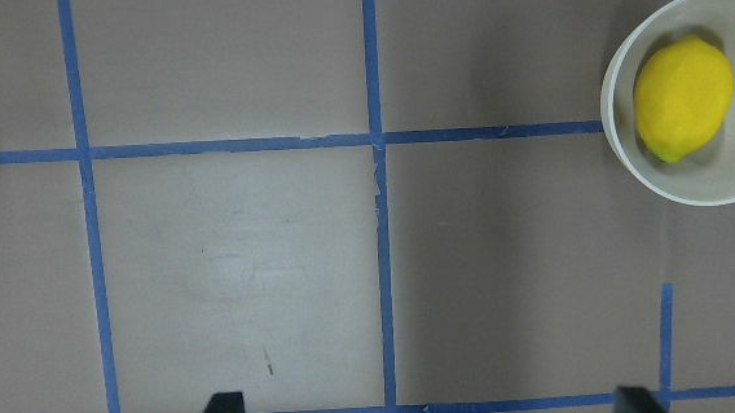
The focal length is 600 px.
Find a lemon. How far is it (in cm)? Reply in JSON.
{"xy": [683, 89], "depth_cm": 42.6}
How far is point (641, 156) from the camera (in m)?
0.483
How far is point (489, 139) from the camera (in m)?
0.487
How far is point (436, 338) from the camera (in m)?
0.512
